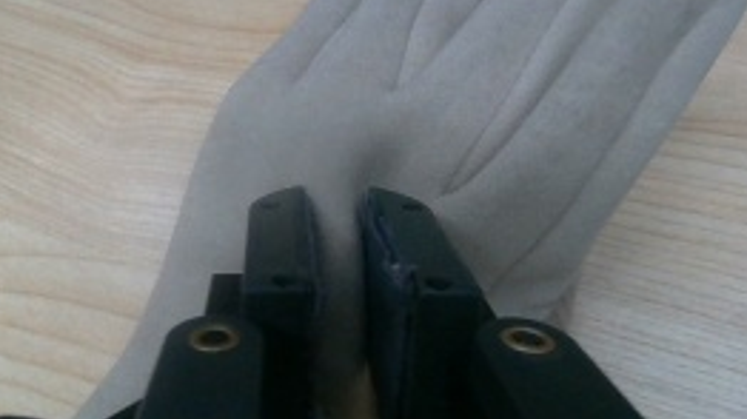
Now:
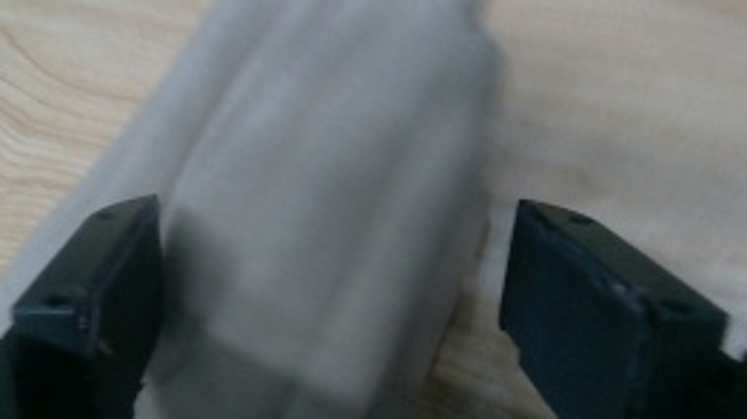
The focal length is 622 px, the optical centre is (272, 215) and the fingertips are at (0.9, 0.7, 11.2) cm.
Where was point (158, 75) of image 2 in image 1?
[271, 12]
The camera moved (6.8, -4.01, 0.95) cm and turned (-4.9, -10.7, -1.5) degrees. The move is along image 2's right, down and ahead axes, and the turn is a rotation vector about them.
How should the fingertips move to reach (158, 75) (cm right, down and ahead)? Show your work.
Same point in image 1: (271, 12)
Lens distortion: small
Without the rotation = (271, 12) rotated by (4.9, 10.7, 1.5) degrees = (397, -52)
Parallax in x = 397 - 158 = 239 px
Pixels from centre = 397 - 272 = 125 px
Depth = (focal length · move right - pixels from centre · move ahead) / parallax = (622 · 6.8 - 125 · 0.95) / 239 = (4229.6 - 118.75) / 239 = 4110.85 / 239 = 17.2 cm
Right of the camera = (x - centre x) · depth / focal length = (158 - 272) · 17.2 / 622 = -3.2 cm
Down from the camera = (y - centre y) · depth / focal length = (75 - 215) · 17.2 / 622 = -3.9 cm
From the fingertips = (right, down, depth) - fingertips = (-3.2, -3.9, 17.2) - (0.9, 0.7, 11.2) = (-4.1, -4.6, 6.0) cm
Is that point where the fingertips would close? no
